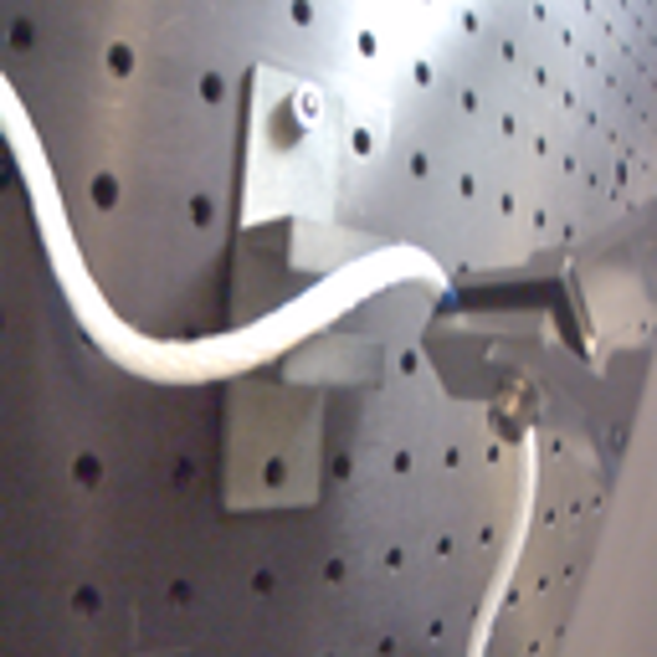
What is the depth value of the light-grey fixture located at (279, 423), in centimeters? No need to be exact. About 14cm.
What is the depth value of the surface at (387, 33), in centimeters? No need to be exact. About 17cm.
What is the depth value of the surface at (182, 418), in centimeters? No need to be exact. About 13cm.
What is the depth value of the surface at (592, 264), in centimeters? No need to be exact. About 11cm.
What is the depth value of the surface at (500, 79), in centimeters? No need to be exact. About 20cm.
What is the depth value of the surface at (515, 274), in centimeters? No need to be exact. About 12cm.
